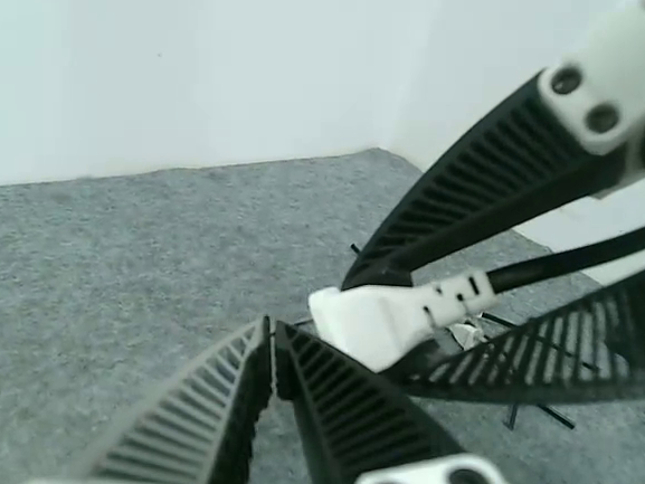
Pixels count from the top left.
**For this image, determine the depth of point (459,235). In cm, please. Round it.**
12 cm, roughly.

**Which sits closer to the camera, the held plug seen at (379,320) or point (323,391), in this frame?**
Point (323,391) is closest.

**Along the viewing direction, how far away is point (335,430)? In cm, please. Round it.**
It's about 8 cm away.

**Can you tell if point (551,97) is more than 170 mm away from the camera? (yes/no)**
No.

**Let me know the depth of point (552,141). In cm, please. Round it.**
Around 11 cm.

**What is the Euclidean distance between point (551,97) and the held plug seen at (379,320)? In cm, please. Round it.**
~6 cm

